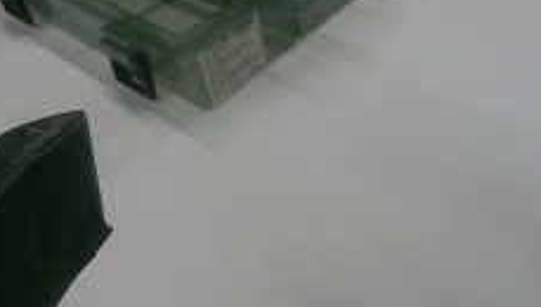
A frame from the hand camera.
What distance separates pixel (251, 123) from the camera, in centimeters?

Roughly 22.1cm.

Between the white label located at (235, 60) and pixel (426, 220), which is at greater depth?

The white label located at (235, 60).

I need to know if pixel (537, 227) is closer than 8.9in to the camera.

Yes.

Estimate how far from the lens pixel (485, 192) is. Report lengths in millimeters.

Roughly 175mm.

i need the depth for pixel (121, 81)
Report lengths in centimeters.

Roughly 24.7cm.

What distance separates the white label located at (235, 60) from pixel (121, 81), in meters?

Roughly 0.058m.

